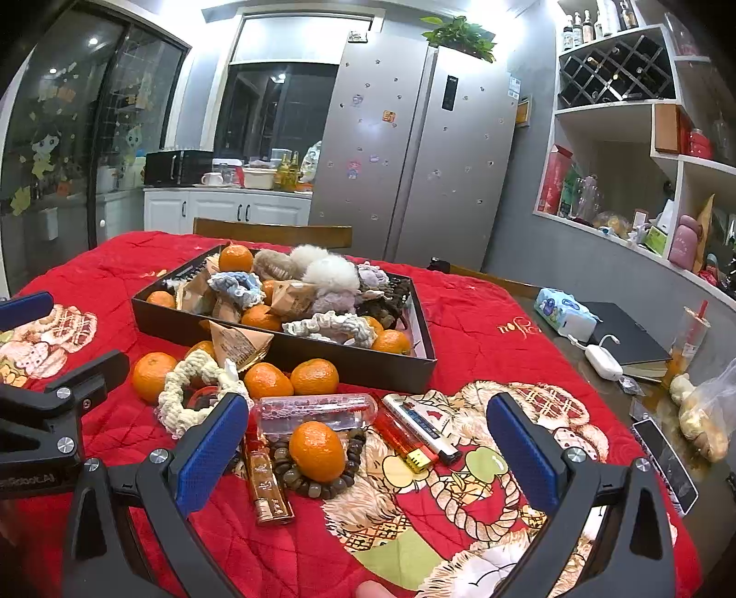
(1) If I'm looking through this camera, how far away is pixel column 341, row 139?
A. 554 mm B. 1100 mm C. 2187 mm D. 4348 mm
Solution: B
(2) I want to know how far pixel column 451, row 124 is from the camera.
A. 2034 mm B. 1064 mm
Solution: B
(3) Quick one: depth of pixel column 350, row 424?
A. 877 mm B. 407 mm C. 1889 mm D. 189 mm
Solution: D
